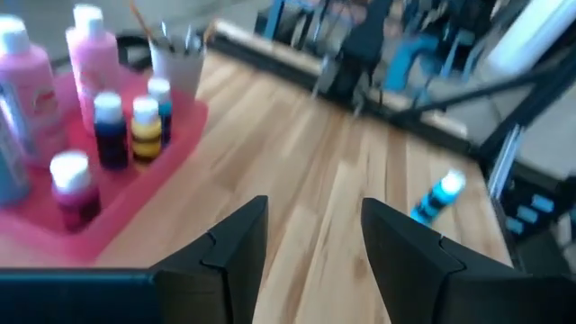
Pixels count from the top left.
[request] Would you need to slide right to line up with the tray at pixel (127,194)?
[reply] no
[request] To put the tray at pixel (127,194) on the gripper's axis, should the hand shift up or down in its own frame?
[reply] down
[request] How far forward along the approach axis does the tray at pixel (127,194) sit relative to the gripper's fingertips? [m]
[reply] around 0.168 m
